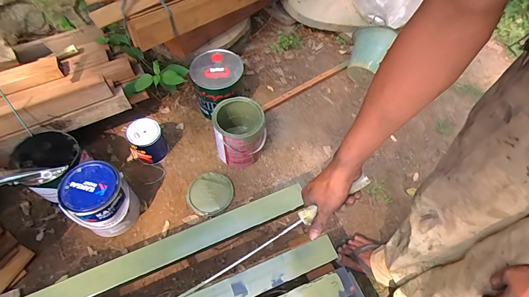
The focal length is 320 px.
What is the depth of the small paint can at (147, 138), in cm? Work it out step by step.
Endpoints: (137, 118), (155, 164)
True size ≈ 16.8 cm
Apparent size = √((155 - 137)² + (164 - 118)²) = 49 px
Depth = focal length · true size / apparent size = 320 · 16.8 / 49 = 109.7 cm
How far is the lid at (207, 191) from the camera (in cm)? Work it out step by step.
Endpoints: (186, 194), (234, 194)
True size ≈ 16.2 cm
Apparent size = 234 - 186 = 48 px
Depth = focal length · true size / apparent size = 320 · 16.2 / 48 = 108.0 cm
